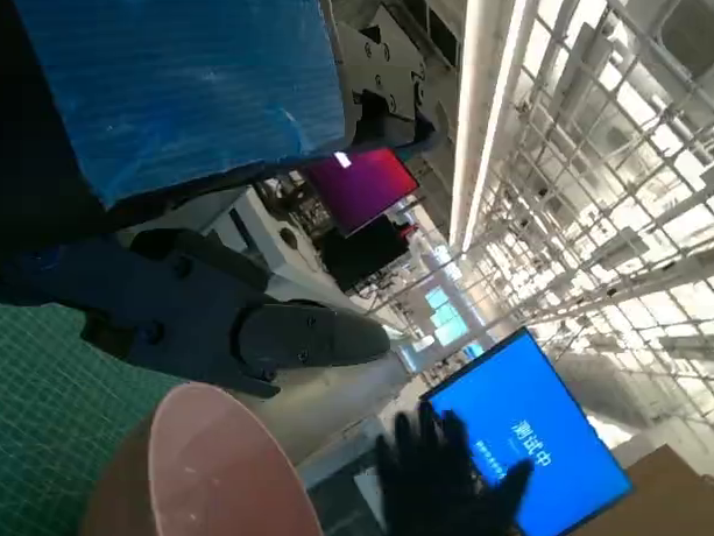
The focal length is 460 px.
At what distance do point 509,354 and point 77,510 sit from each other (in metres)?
1.029

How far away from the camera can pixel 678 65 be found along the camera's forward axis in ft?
8.463

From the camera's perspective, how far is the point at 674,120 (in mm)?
2921

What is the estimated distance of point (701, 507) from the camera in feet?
10.475

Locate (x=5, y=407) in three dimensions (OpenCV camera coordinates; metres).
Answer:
(-0.225, 0.089, 0.288)

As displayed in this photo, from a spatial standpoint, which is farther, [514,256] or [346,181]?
[514,256]

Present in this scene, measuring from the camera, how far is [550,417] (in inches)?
44.85

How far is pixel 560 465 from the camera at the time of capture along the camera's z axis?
1.134 meters

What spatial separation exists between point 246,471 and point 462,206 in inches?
220.21

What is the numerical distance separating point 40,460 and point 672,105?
3539 millimetres

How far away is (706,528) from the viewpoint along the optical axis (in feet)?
10.298

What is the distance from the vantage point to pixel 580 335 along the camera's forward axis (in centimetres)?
551.5

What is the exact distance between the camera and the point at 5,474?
263 mm

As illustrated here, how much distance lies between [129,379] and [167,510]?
0.442 ft

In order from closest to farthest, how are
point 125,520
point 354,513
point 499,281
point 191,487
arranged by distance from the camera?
1. point 125,520
2. point 191,487
3. point 354,513
4. point 499,281

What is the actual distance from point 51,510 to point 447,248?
5613 millimetres

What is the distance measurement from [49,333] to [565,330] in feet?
19.730

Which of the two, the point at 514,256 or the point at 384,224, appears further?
the point at 514,256

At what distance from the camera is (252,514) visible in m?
0.379

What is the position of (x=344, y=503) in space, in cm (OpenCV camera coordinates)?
(-3.5, 65.1, 124.7)

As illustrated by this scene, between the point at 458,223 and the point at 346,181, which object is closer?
the point at 346,181

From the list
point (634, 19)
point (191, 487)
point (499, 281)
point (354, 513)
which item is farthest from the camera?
point (499, 281)

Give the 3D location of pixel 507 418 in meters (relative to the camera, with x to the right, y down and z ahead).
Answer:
(0.379, 0.380, 1.143)
